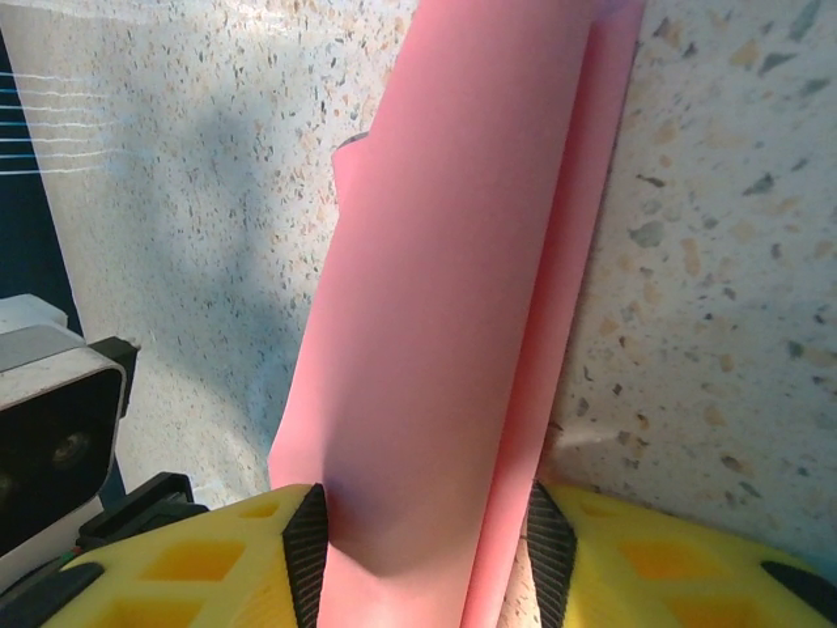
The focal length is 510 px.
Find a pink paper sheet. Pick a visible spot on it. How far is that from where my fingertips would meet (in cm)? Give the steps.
Where the fingertips would meet: at (428, 509), depth ≈ 9.3 cm
Pink paper sheet: at (402, 393), depth ≈ 8.7 cm
Forward = object depth − fingertip depth = 8.7 − 9.3 = -0.6 cm
Right of the fingertips ≈ -0.4 cm
Down from the fingertips ≈ -2.2 cm
Total distance = √(forward² + right² + down²) = √((-0.6)² + (-0.4)² + (-2.2)²) = 2.3 cm
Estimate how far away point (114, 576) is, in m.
0.061
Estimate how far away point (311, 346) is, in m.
0.097
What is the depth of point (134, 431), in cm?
45.7
